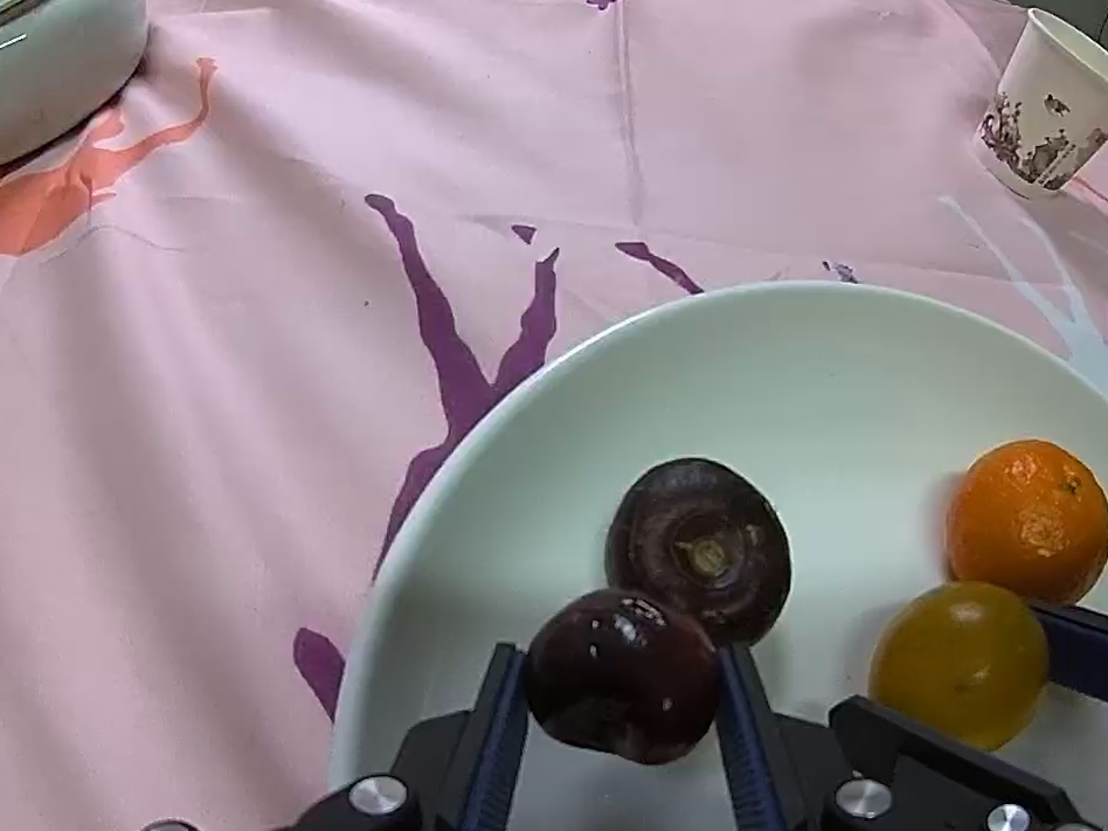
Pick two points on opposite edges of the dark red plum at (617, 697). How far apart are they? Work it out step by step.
Real span ≈ 2.6 cm
Edge pixels: (604, 752), (642, 597)
Span in the image = √((642 − 604)² + (752 − 597)²) = 160 px
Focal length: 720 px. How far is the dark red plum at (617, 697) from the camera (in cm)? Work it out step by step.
Distance = focal length × real span ÷ span in the image = 720 × 2.6 ÷ 160 = 11.7 cm
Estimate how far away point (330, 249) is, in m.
0.208
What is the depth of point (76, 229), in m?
0.197
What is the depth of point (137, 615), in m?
0.145
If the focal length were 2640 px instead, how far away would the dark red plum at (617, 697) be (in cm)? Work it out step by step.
Distance = focal length × real span ÷ span in the image = 2640 × 2.6 ÷ 160 = 42.9 cm
